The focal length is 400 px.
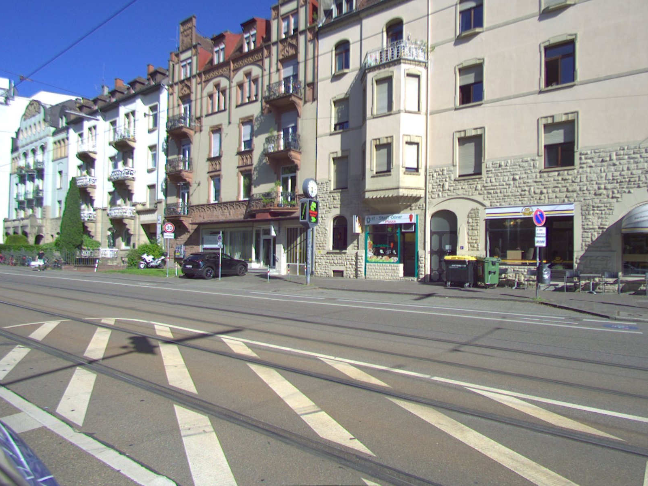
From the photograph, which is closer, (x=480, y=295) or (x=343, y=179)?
(x=480, y=295)

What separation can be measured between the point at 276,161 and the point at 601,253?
18965 mm

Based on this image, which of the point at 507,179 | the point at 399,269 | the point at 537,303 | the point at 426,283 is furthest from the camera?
the point at 399,269

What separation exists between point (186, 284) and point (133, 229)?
18.6m

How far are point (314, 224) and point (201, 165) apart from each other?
633 inches

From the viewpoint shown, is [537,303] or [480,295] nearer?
[537,303]

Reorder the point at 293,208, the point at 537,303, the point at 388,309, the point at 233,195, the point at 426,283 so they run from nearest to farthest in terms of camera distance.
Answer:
the point at 388,309, the point at 537,303, the point at 426,283, the point at 293,208, the point at 233,195

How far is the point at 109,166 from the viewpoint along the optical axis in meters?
41.8

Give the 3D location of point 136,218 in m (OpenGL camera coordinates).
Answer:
(-17.04, 2.12, -37.18)

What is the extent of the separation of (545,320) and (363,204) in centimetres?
1377

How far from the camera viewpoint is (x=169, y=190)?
3468 cm

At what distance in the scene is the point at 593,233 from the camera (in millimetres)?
16202

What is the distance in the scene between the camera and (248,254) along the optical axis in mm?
28530

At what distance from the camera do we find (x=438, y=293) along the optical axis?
15996 millimetres

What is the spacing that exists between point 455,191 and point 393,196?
3.01 m

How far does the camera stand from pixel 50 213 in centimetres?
4997

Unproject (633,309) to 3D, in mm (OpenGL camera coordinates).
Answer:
(8978, -1864, -11508)

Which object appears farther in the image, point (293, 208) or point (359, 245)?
point (293, 208)

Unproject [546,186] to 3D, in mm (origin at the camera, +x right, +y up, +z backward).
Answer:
(9645, 2394, -17276)

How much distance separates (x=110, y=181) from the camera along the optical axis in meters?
41.1

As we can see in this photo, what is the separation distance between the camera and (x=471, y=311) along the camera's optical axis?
1213 cm

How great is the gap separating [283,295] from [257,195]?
1236cm

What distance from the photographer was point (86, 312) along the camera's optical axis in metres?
10.2
